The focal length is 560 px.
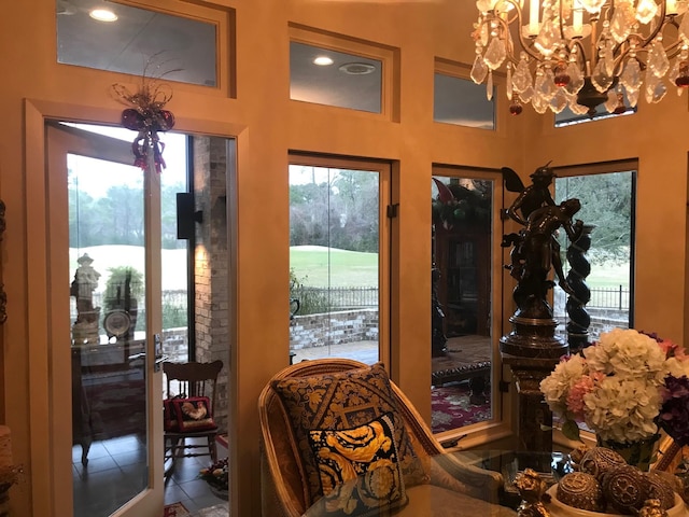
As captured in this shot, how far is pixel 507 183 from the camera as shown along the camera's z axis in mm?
3414

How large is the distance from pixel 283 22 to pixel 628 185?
7.56ft

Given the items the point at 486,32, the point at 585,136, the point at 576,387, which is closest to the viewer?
the point at 576,387

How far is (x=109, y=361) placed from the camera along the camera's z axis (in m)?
2.78

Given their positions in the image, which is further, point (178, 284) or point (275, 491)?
point (178, 284)

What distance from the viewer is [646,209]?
3.29m

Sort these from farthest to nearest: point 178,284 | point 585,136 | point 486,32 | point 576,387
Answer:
point 178,284
point 585,136
point 486,32
point 576,387

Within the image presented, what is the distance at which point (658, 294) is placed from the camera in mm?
3234

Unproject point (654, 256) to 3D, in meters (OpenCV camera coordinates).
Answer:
(1.81, -0.01, 3.26)

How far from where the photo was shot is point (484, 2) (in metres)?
2.20

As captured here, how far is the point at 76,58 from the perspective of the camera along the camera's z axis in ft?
7.89

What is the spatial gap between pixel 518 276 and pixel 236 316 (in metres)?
1.65

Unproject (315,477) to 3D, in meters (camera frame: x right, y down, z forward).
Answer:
(-0.12, 0.91, 2.31)

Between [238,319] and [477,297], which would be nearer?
[238,319]

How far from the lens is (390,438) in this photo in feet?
8.01

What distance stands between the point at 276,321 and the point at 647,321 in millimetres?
2170

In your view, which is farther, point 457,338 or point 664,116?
point 457,338

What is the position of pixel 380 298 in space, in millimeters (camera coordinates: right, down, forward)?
(221, 247, 3416)

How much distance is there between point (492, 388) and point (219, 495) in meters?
2.01

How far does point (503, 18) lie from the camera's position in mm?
2211

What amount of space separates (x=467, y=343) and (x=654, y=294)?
1.20m

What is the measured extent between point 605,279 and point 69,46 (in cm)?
330

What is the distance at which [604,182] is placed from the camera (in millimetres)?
3625
